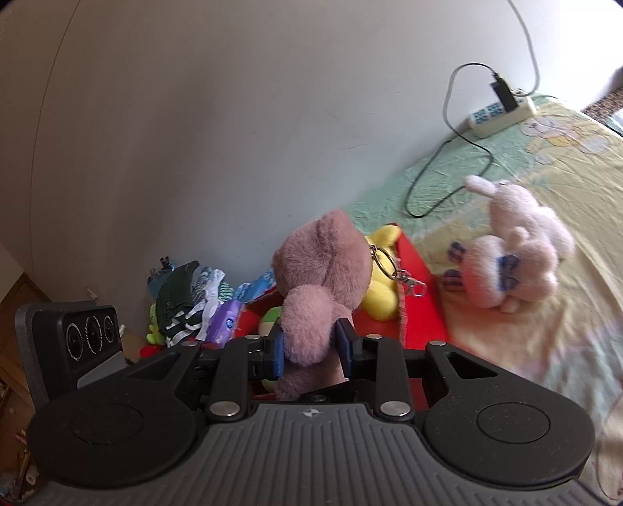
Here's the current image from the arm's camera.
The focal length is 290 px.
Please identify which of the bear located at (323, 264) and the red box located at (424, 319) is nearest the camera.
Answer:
the bear
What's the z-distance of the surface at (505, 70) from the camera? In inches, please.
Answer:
about 18.8 in
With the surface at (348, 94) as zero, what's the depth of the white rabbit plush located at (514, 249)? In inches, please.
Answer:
about -13.8 in
